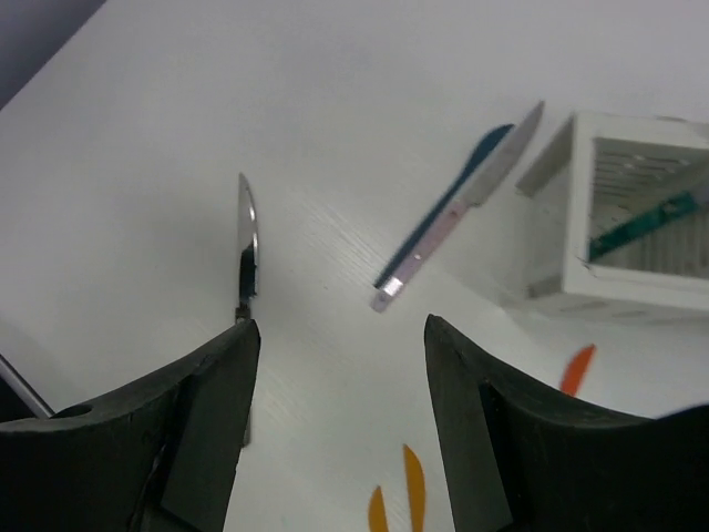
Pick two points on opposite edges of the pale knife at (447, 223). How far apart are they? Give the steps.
Actual size ≈ 23.0 cm
Edges: (376, 309), (543, 109)
Size in the image = √((543 − 376)² + (309 − 109)²) = 261 px
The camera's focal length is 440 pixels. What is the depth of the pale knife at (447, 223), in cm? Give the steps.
Depth = focal length × actual size ÷ size in the image = 440 × 23.0 ÷ 261 = 38.8 cm
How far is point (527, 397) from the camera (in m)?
0.078
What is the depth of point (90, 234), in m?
0.404
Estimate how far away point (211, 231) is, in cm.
39.5
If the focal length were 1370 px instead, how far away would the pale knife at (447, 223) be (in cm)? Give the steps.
Depth = focal length × actual size ÷ size in the image = 1370 × 23.0 ÷ 261 = 120.7 cm
